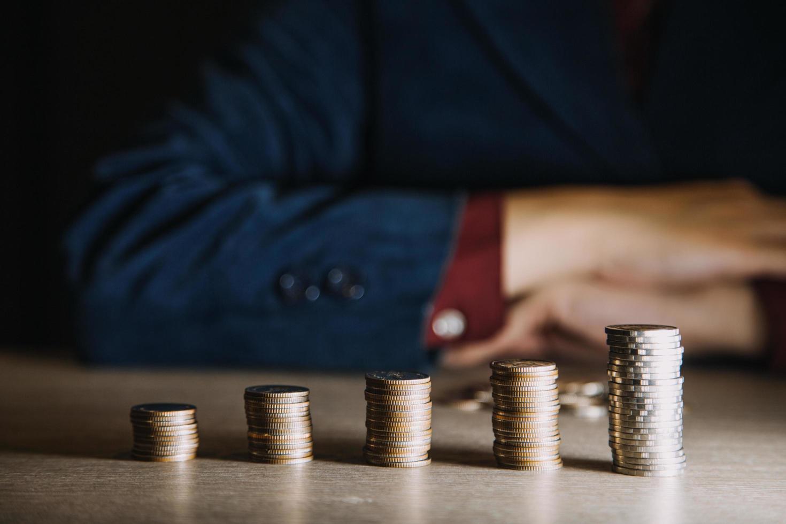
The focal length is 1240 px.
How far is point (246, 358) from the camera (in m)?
0.656
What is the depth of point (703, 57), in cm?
76.9
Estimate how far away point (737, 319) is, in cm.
65.8
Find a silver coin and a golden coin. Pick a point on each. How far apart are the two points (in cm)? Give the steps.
Silver coin: at (642, 330), depth ≈ 40.7 cm
Golden coin: at (523, 365), depth ≈ 41.9 cm
Offset across the image ≈ 4.0 cm
Depth offset = 41.9 − 40.7 = 1.2 cm
Distance = √(offset across the image² + depth offset²) = √(4.0² + 1.2²) = 4.2 cm
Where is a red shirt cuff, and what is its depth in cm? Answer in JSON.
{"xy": [471, 278], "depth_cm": 64.0}
